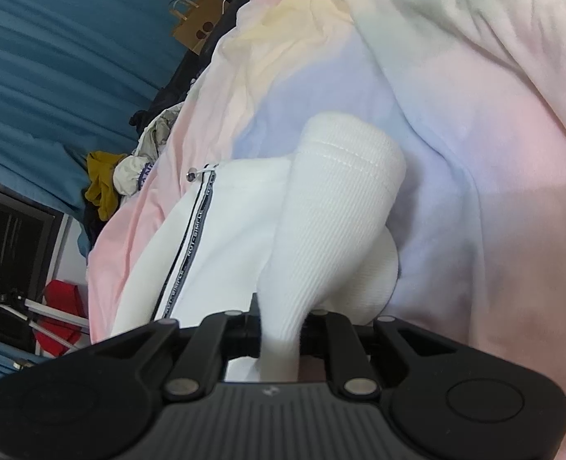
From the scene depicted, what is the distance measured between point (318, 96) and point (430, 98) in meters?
0.10

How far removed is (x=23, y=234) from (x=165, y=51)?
52.86 inches

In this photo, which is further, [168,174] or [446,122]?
[168,174]

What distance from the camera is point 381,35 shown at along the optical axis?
18.5cm

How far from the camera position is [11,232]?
1270 millimetres

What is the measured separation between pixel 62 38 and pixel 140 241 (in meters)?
1.54

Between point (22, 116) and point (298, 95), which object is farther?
point (22, 116)

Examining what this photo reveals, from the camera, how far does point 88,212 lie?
3.789 ft

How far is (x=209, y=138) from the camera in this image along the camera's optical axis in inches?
14.00

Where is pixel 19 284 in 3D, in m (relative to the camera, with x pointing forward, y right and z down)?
(1.330, -1.608, 0.332)

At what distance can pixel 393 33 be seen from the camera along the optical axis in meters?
0.17

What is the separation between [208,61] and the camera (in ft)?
2.63

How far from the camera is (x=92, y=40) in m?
1.14

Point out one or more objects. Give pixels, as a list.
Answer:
- white garment (234, 225)

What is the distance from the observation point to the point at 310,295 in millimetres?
100

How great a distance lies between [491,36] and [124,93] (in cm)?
164.3

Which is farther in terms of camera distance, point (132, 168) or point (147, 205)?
point (132, 168)

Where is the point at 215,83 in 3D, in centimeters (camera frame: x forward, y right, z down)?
(41.7, -10.0, -22.2)
